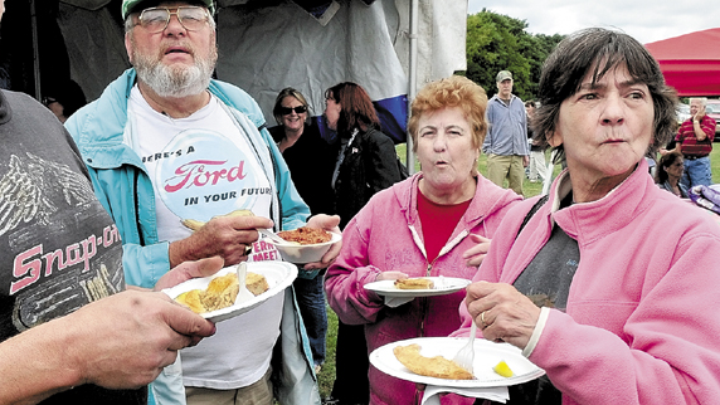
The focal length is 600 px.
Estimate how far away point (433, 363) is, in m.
1.872
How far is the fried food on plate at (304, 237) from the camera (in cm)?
262.9
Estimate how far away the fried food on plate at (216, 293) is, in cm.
190.9
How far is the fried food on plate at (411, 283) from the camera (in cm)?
248.3
